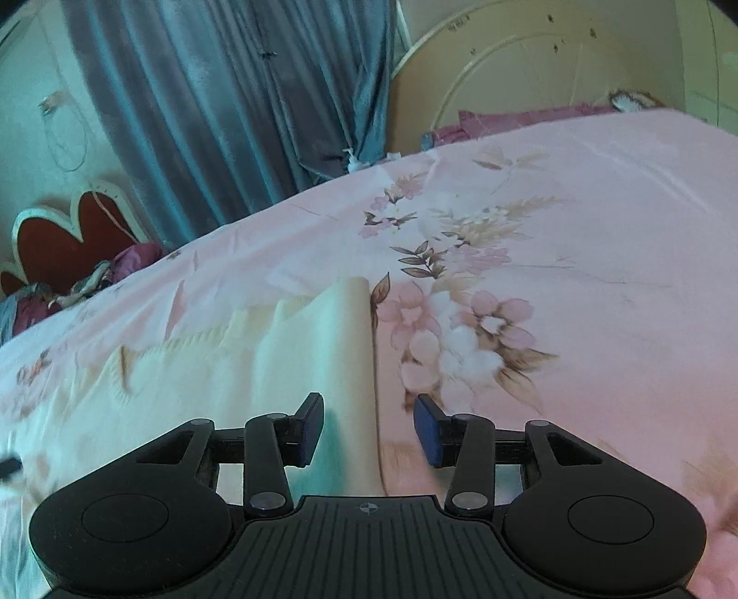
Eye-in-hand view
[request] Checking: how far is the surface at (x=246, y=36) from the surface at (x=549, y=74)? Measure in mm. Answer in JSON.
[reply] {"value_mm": 1322}
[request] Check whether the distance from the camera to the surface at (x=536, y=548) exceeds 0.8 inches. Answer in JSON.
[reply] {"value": true}
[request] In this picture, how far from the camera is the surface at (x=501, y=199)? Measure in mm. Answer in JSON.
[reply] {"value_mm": 290}
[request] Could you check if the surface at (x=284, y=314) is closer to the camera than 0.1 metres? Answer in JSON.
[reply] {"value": false}
